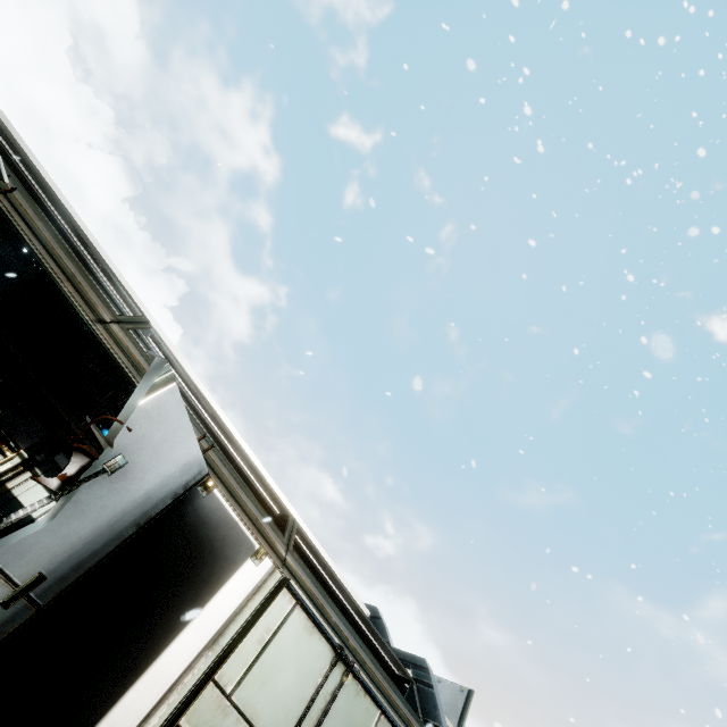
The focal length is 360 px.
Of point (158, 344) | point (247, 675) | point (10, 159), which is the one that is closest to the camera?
point (247, 675)

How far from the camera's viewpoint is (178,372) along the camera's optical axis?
21.8ft

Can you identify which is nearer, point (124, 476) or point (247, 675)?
point (124, 476)

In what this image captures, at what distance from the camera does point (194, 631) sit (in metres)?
3.56

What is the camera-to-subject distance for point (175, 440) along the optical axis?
3498mm

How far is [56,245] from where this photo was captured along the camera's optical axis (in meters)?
4.21

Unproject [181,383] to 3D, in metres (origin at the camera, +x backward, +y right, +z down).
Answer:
(-5.55, -2.78, 0.30)

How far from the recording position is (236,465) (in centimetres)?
587

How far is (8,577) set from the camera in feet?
8.65

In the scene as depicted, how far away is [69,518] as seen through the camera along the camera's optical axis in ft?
9.45

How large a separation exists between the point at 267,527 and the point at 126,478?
2083 millimetres

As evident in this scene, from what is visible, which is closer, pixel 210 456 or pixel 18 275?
pixel 210 456

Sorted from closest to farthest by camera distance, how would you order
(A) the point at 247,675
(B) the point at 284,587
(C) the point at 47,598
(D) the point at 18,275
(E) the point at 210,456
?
(C) the point at 47,598
(A) the point at 247,675
(B) the point at 284,587
(E) the point at 210,456
(D) the point at 18,275

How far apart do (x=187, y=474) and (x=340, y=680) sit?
2953mm

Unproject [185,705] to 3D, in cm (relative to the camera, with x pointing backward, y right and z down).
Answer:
(-331, -162, 312)

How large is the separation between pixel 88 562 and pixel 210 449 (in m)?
1.48

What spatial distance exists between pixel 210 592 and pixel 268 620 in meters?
0.69

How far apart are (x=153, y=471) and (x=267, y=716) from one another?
8.81 feet

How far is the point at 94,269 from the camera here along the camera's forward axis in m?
5.33

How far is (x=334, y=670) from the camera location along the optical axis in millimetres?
4148

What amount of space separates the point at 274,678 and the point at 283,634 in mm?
372

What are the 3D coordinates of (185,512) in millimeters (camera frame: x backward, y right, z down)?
(-3826, -1871, 1572)

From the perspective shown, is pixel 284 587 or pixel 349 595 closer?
pixel 284 587
